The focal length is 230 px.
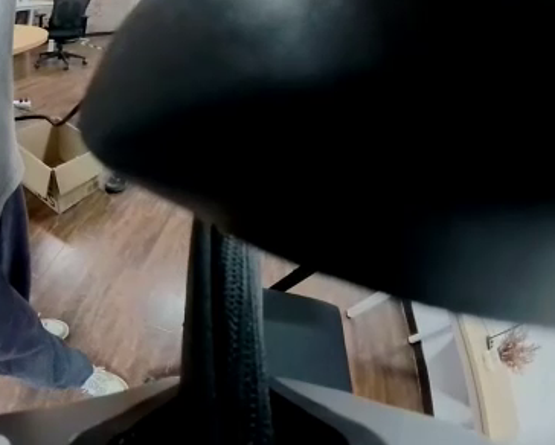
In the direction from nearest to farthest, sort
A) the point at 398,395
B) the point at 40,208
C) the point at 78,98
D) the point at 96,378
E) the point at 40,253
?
the point at 96,378, the point at 40,253, the point at 40,208, the point at 398,395, the point at 78,98

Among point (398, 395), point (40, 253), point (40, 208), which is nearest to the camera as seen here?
point (40, 253)

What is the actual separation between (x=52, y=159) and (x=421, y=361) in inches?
122.19

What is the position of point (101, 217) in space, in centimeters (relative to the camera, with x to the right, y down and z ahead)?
(-90.5, -6.2, 99.5)

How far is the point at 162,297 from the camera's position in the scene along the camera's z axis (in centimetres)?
91.0

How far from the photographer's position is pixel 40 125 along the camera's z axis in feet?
2.685

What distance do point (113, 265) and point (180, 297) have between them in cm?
35.3

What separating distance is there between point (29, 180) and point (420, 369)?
116.96 inches

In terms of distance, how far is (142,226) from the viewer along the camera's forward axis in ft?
3.629

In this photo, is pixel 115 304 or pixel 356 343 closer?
pixel 115 304

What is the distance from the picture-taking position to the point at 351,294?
1.751m

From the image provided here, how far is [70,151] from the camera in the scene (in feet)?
3.238

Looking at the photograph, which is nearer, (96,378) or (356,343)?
(96,378)

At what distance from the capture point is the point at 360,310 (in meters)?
1.514

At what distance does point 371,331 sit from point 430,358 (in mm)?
654

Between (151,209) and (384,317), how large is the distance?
199.0 cm

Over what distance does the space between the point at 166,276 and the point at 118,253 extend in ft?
0.875

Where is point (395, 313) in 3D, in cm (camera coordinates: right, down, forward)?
(113.4, 80.0, 198.8)

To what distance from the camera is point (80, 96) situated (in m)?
1.587

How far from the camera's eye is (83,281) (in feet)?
2.443

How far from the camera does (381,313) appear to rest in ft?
6.062

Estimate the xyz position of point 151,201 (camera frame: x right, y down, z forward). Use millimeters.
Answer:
(-737, -144, 1251)

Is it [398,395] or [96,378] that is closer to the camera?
[96,378]
